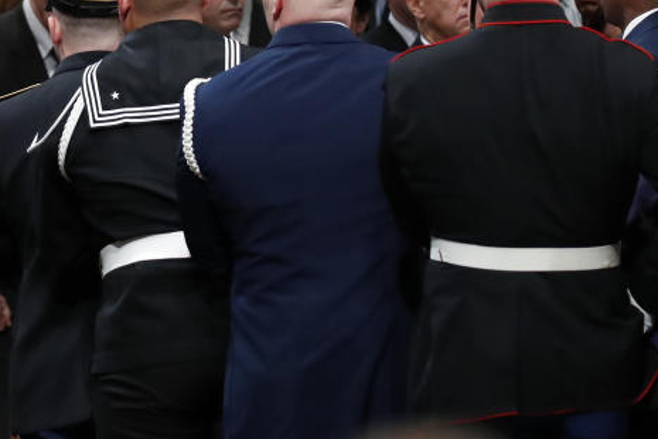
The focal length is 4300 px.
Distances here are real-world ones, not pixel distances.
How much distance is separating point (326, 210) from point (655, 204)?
0.74 m

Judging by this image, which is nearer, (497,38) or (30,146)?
(497,38)

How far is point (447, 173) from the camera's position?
8.80 meters

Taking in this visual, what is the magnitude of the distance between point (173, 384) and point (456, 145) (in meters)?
1.38

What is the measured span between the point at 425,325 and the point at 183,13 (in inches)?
62.8

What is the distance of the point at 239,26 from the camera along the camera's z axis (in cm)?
1533

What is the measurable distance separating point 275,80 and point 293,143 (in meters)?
0.18

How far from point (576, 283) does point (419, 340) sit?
402mm

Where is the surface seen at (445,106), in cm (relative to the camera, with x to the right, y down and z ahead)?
(24, -23, 880)

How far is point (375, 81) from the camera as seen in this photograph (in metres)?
9.44

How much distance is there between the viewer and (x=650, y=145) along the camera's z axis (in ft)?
28.8

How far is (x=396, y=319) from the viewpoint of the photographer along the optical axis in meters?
9.39

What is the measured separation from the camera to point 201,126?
370 inches

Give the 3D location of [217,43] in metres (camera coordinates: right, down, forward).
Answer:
(-0.27, -0.42, 10.28)

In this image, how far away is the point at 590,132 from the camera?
8.73 metres

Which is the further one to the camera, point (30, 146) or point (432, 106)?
point (30, 146)

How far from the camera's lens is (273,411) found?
9.29 meters

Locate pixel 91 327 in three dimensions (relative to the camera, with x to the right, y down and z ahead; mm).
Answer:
(-602, 274, 10893)

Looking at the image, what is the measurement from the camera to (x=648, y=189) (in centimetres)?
921

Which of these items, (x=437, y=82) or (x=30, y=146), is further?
(x=30, y=146)

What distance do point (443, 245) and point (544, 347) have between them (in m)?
0.34
